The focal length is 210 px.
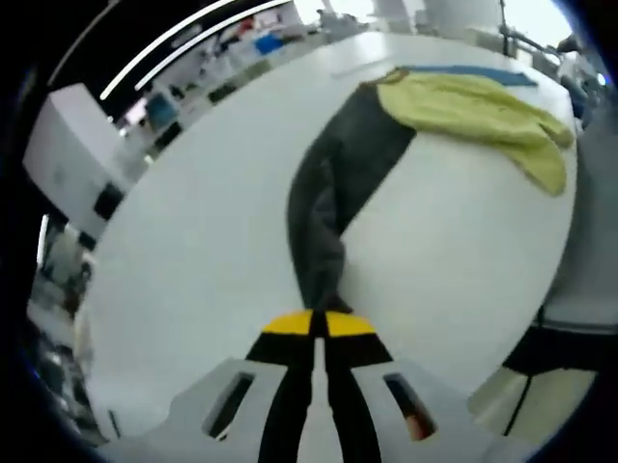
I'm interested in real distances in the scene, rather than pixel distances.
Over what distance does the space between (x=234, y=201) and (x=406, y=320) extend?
10.65 inches

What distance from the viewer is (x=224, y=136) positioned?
0.461 m

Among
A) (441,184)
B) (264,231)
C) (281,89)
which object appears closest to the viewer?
(441,184)

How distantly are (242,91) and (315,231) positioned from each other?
0.858 metres

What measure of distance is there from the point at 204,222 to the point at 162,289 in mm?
137

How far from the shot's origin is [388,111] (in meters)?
0.281

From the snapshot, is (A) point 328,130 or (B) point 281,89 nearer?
(A) point 328,130

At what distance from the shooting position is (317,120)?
0.336m

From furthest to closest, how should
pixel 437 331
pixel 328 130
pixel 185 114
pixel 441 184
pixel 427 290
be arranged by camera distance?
pixel 185 114 → pixel 328 130 → pixel 441 184 → pixel 427 290 → pixel 437 331

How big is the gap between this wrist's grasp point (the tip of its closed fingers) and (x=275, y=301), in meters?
0.076

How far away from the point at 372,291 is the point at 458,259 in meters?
0.082

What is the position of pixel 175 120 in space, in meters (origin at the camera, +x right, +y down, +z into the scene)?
(-1.481, -1.108, 1.551)

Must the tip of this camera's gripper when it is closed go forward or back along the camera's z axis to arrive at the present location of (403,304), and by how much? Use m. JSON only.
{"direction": "forward", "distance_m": 0.023}

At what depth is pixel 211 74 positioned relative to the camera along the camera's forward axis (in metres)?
1.508

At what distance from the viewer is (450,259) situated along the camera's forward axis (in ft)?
0.493

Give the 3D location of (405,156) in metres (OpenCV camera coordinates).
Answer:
(0.107, -0.085, 0.225)

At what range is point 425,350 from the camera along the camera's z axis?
0.398ft

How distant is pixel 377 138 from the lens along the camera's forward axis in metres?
0.253

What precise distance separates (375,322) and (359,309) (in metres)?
0.018

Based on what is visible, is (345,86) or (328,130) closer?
(328,130)

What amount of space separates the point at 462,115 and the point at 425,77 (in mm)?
207

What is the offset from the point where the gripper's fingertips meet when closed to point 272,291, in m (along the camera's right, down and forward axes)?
(-0.041, 0.014, 0.069)

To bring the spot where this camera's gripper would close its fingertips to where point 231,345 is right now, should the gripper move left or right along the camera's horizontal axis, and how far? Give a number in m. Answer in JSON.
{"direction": "left", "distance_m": 0.087}

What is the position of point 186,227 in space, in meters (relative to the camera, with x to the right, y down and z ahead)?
(-0.227, 0.001, 0.307)

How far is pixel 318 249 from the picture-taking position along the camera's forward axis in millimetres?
190

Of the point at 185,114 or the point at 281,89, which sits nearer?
the point at 281,89

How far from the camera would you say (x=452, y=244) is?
15.6 cm
